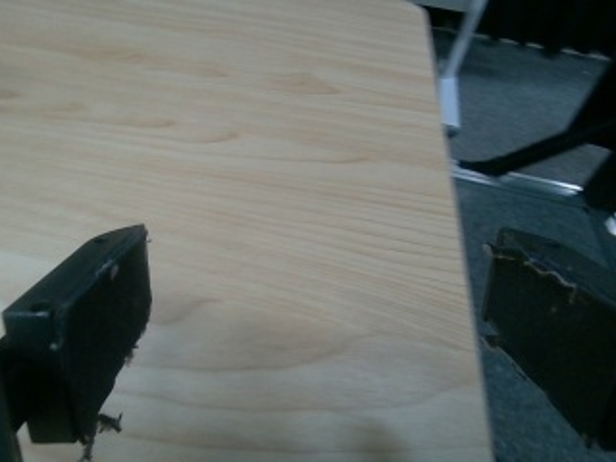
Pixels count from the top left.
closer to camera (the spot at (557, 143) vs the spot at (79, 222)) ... the spot at (79, 222)
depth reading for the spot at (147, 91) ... 222 millimeters
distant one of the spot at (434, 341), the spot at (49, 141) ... the spot at (49, 141)
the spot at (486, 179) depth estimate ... 1276 millimeters
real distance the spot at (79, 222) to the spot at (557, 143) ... 1273 millimeters
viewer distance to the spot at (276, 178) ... 188 millimeters
